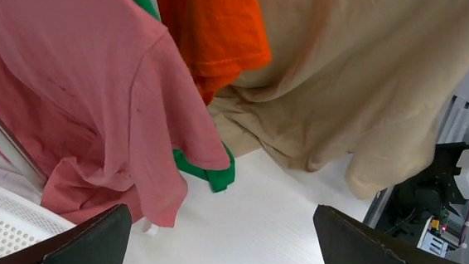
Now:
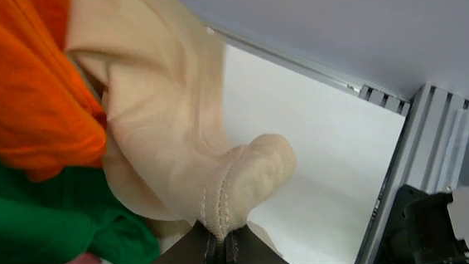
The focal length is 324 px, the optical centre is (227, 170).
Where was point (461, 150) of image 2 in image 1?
[459, 138]
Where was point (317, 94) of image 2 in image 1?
hidden
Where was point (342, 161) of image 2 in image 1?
hidden
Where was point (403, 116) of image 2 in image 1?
hidden
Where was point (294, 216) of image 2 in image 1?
[326, 170]
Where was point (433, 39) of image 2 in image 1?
hidden
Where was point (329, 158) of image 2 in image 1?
hidden
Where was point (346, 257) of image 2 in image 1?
[364, 204]
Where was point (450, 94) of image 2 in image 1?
[455, 96]
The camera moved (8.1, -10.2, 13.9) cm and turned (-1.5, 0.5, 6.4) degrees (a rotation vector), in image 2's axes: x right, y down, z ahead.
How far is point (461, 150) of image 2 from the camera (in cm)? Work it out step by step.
In image 1: (459, 138)
Lens distortion: small
Without the rotation = (459, 138) rotated by (1.5, -0.5, -6.4) degrees = (450, 104)
Shift in y = 104 − 150 = -46 px
Pixels from centre = 104 − 170 = -66 px
Depth = (focal length × move down − pixels from centre × move ahead) ÷ shift = (324 × (-10.2) − (-66) × 13.9) ÷ (-46) = (-3304.8 − (-917.4)) ÷ (-46) = -2387.4 ÷ (-46) = 51.9 cm
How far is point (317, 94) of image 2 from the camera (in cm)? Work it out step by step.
In image 1: hidden, so can't triangulate
Estimated depth ≈ 55.3 cm
